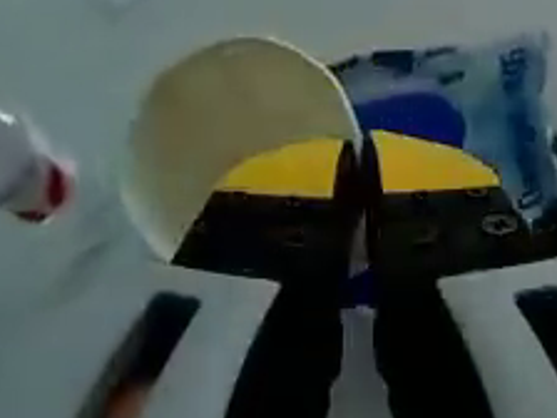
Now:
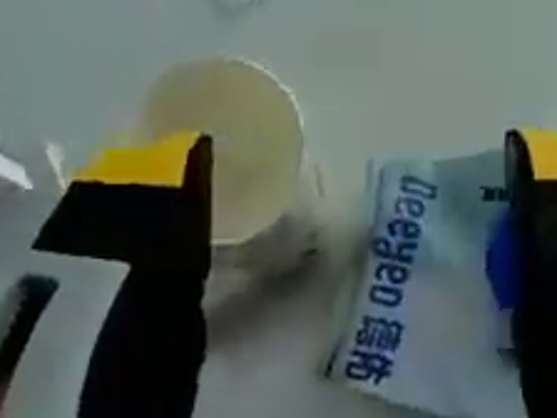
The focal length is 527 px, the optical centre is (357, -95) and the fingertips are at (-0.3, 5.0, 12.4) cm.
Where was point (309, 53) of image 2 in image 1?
[170, 36]
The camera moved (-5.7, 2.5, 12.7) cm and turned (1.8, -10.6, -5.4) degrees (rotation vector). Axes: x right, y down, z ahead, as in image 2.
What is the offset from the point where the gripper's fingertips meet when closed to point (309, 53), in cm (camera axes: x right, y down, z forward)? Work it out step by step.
Match in image 1: (170, 36)
Lens distortion: too large to triangulate
Depth by eye ≈ 27.4 cm
Right of the camera ≈ -2.6 cm
Down from the camera ≈ 8.0 cm
Offset = (right, down, depth) - fingertips = (-2.6, 8.0, 27.4) - (-0.3, 5.0, 12.4) = (-2.3, 3.0, 15.0) cm
Between the fingers? no
